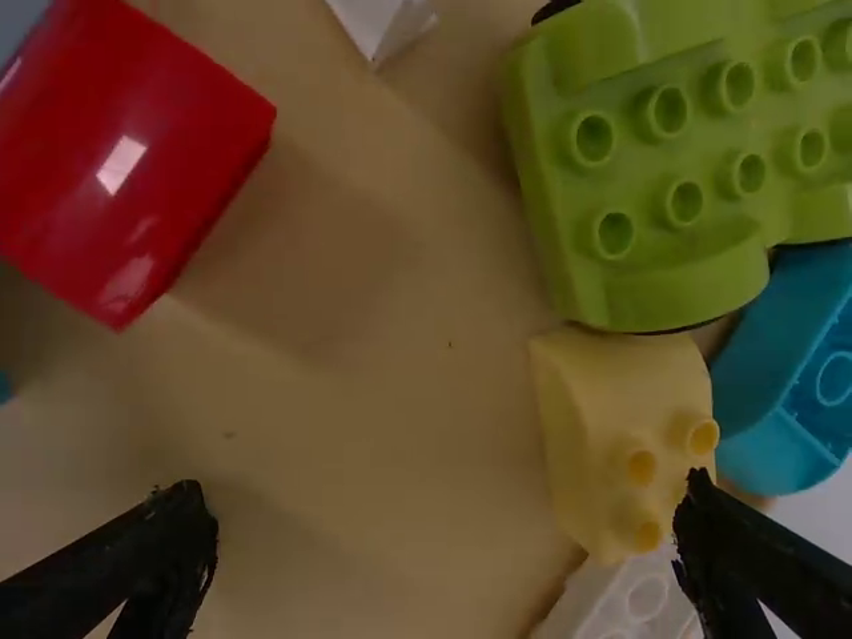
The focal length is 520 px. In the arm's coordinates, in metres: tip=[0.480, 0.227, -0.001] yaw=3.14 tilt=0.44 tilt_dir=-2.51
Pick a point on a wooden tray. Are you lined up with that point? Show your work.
Wooden tray: at (361, 374)
Where the gripper would land: (410, 470)
Offset right in the image ≈ -0.010 m
Offset up in the image ≈ 0.022 m
Image right, in the arm's axes = (cos(yaw), sin(yaw)) = (cos(3.14), sin(3.14)) = (-1.000, 0.002)
Image up, in the arm's axes = (-sin(yaw), cos(yaw)) = (-0.002, -1.000)
Move = offset right × image right + offset up × image up = -0.010 × (-1.000, 0.002) + 0.022 × (-0.002, -1.000) = (0.010, -0.022) m
Target = tip + move = (0.480, 0.227) + (0.010, -0.022) = (0.490, 0.205) m
Distance to move = √(0.010² + (-0.022)²) = 0.024 m
Lined up (within 0.02 m)? 0.024 ≥ 0.02, so no
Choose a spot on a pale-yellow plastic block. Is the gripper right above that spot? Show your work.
Pale-yellow plastic block: at (585, 420)
Where the gripper would land: (410, 470)
Offset right in the image ≈ 0.030 m
Offset up in the image ≈ 0.014 m
Image right, in the arm's axes = (cos(yaw), sin(yaw)) = (cos(3.14), sin(3.14)) = (-1.000, 0.002)
Image up, in the arm's axes = (-sin(yaw), cos(yaw)) = (-0.002, -1.000)
Move = offset right × image right + offset up × image up = 0.030 × (-1.000, 0.002) + 0.014 × (-0.002, -1.000) = (-0.030, -0.014) m
Target = tip + move = (0.480, 0.227) + (-0.030, -0.014) = (0.450, 0.213) m
Distance to move = √((-0.030)² + (-0.014)²) = 0.033 m
Lined up (within 0.02 m)? 0.033 ≥ 0.02, so no
